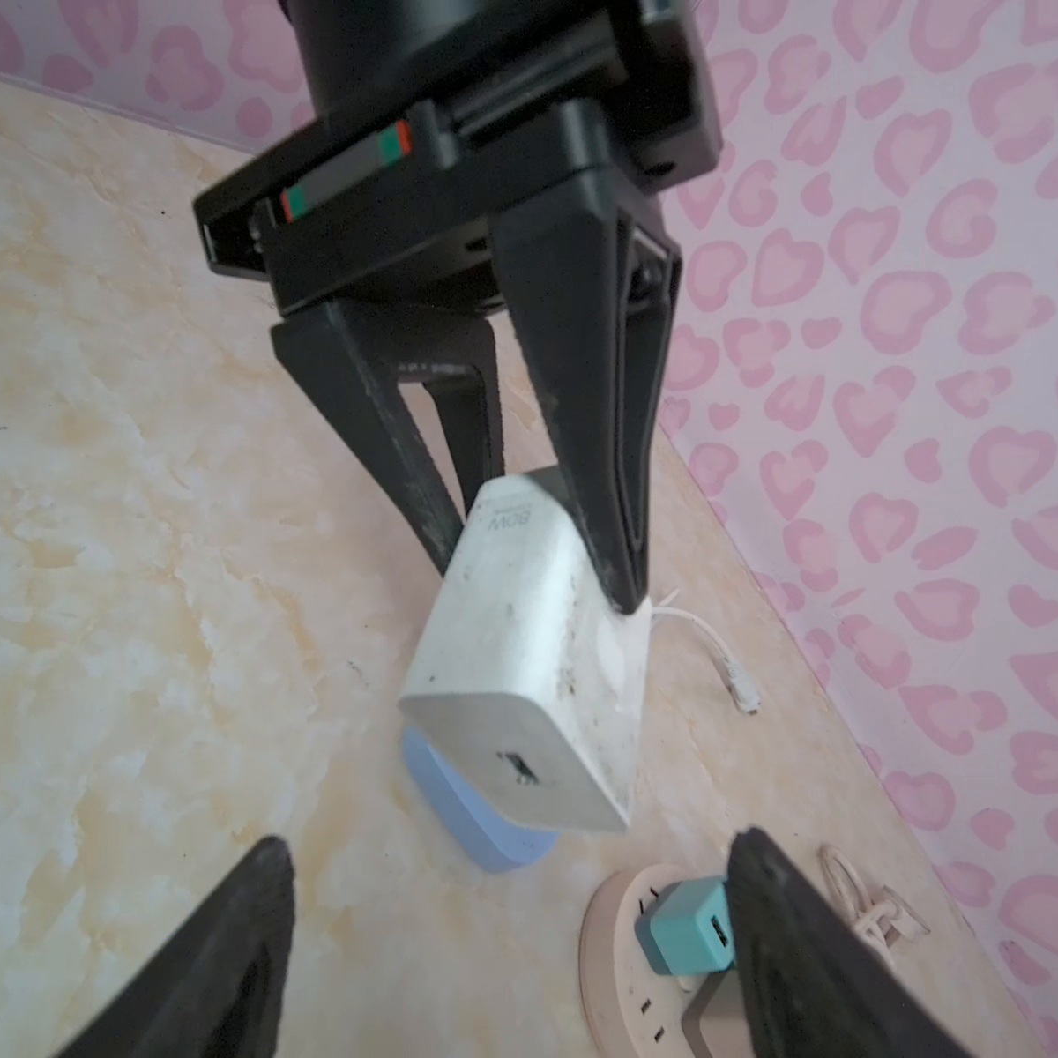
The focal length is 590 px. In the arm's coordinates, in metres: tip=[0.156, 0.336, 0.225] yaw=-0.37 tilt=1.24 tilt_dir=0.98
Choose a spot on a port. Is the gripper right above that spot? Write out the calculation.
Port: pixel (517, 764)
Going straight down, the gripper lands at: (207, 993)
Error right in the image ≈ 0.006 m
Error up in the image ≈ 0.018 m
Image right, in the arm's axes = (cos(yaw), sin(yaw)) = (cos(-0.37), sin(-0.37)) = (0.932, -0.362)
Image up, in the arm's axes = (-sin(yaw), cos(yaw)) = (0.362, 0.932)
Move = error right × image right + error up × image up = 0.006 × (0.932, -0.362) + 0.018 × (0.362, 0.932) = (0.012, 0.015) m
Target = tip + move = (0.156, 0.336) + (0.012, 0.015) = (0.168, 0.351) m
Distance to move = √(0.012² + 0.015²) = 0.019 m
Lined up (within 0.02 m)? 0.019 < 0.02, so yes
